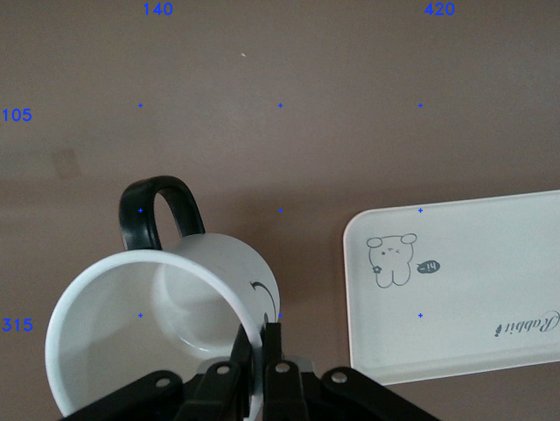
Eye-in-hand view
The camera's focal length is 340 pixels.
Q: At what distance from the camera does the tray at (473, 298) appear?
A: Estimated at 0.411 m.
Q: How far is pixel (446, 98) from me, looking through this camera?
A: Roughly 0.368 m.
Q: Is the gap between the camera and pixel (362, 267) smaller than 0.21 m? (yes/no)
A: No.
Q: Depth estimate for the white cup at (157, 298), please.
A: 0.201 m from the camera.
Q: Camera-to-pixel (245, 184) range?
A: 0.367 m.
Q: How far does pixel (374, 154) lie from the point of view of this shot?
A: That's 0.372 m.
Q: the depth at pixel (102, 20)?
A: Its depth is about 0.329 m.
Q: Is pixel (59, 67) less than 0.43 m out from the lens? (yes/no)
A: Yes.
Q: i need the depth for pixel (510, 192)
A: The depth is 0.392 m.
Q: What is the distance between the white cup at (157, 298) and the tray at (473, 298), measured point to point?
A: They're about 0.375 m apart.
